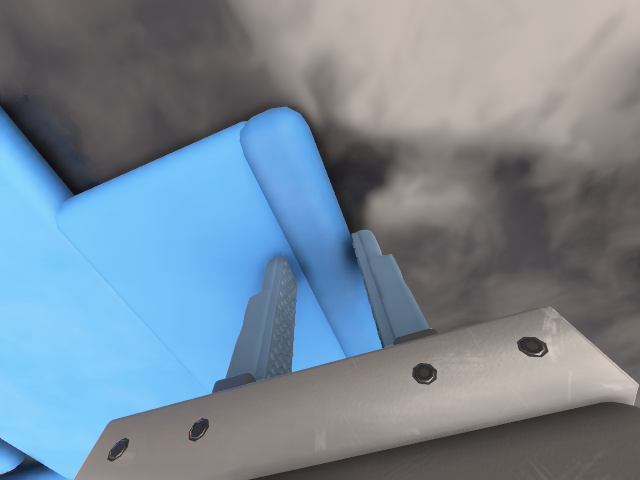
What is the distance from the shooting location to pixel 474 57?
12.7 cm

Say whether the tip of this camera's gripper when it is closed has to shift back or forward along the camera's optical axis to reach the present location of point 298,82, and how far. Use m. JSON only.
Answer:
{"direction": "back", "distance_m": 0.021}

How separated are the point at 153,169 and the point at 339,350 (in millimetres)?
149

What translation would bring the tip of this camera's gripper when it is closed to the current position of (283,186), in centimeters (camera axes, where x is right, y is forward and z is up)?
(-1.8, -2.4, 3.5)

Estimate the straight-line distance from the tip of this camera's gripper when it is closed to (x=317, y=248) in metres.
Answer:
0.011

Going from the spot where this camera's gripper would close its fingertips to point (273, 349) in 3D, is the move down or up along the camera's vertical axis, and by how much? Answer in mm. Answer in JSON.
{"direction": "down", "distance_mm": 28}

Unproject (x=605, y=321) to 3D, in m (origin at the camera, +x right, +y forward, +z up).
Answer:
(0.199, 0.198, -0.057)

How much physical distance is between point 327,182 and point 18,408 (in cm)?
30.2

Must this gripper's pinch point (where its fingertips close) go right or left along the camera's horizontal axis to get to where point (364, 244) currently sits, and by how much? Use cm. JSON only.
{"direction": "right", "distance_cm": 1.9}

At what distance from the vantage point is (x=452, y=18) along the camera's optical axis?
12.0 centimetres

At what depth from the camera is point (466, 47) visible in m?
0.125

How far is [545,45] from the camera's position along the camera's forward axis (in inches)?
4.89

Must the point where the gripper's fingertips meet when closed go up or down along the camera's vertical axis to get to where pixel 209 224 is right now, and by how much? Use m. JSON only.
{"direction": "up", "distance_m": 0.018}

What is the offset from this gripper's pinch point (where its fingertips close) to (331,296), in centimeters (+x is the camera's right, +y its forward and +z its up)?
(0.5, 0.5, -2.1)

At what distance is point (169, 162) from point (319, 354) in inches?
5.62

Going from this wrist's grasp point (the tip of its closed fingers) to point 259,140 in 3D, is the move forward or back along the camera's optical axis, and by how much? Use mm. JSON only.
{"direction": "back", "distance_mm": 33}

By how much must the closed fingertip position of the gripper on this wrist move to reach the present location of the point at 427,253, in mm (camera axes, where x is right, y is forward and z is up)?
(64, 21, 2)

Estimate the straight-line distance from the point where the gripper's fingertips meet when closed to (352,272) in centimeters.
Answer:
1.8

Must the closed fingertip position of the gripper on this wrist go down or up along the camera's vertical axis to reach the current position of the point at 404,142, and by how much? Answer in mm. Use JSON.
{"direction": "up", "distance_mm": 60}

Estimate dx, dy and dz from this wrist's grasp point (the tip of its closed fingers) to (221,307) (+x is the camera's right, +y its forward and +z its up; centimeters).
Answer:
(-6.1, 1.6, -3.0)
